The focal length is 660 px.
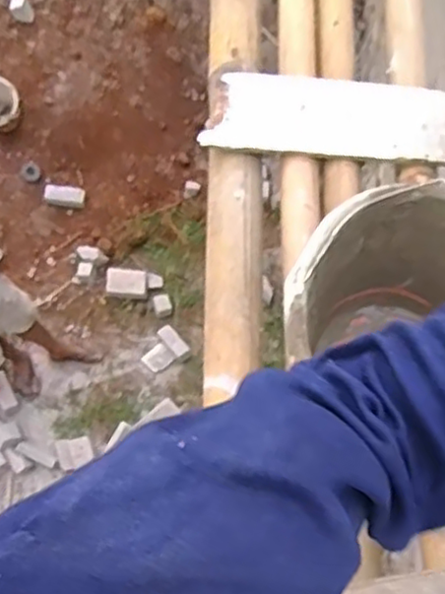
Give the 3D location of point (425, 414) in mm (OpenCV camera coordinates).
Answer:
(77, 45, 239)

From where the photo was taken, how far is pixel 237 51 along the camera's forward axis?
1.03 meters

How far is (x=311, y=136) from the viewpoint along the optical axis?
0.95 metres

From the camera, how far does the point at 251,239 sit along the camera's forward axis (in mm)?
895

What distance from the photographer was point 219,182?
3.102ft

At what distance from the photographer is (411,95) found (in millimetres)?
983

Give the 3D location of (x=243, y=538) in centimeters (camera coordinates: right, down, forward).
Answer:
(0.6, 7.2, 18.6)

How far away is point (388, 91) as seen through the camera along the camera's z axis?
987 mm

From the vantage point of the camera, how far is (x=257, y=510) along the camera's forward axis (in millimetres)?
193

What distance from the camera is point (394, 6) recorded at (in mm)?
1076

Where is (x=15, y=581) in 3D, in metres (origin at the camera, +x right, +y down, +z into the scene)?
(-0.051, 0.070, 0.157)

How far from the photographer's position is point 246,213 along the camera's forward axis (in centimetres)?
91.5
